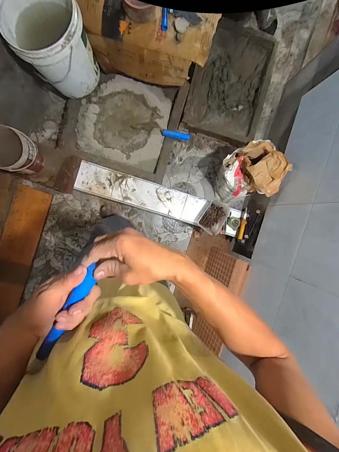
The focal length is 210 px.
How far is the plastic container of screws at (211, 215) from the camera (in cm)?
115.9
